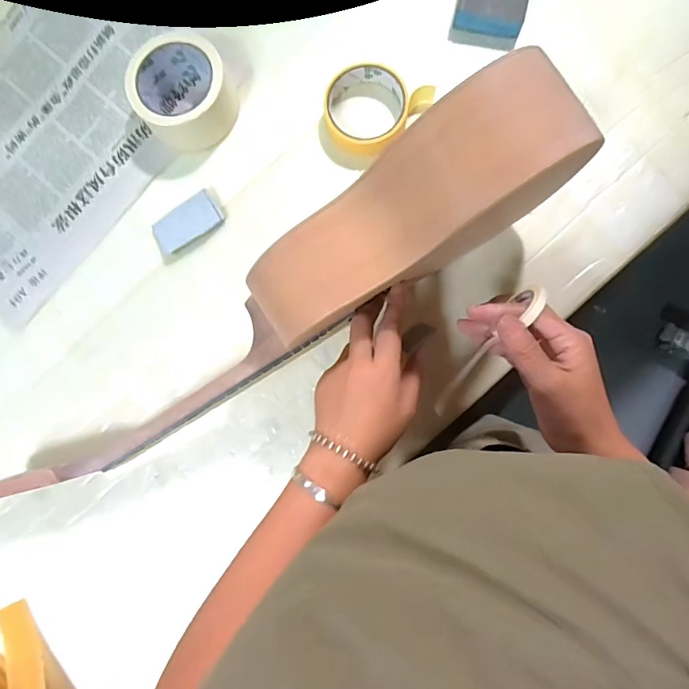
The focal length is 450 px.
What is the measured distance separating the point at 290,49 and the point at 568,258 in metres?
0.374

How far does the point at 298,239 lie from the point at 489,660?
25.4 centimetres

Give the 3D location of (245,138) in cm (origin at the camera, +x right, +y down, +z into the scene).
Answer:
(-10.6, -22.2, 49.0)

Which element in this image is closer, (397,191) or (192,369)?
(397,191)

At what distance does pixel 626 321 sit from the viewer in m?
1.172

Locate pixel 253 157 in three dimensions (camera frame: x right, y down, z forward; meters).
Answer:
(-0.098, -0.200, 0.488)

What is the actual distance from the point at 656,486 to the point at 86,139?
1.942 feet

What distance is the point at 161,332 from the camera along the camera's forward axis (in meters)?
0.481

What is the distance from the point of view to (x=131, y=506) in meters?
0.474

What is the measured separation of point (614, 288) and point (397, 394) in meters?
1.059

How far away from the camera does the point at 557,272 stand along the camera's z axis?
18.04 inches

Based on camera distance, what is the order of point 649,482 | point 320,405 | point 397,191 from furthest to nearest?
point 320,405 > point 397,191 > point 649,482

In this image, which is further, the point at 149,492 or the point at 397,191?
the point at 149,492

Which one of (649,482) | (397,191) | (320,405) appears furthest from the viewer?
(320,405)

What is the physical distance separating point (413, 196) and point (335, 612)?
23.4cm

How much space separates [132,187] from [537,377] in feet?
1.477

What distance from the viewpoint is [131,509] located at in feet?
1.557

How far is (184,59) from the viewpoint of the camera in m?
0.481

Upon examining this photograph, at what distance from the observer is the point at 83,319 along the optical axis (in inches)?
19.02

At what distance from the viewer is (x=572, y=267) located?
457 millimetres

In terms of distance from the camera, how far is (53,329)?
0.484 metres

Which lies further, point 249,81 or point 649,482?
point 249,81

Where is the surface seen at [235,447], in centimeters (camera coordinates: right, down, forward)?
(-11.2, 10.6, 46.7)
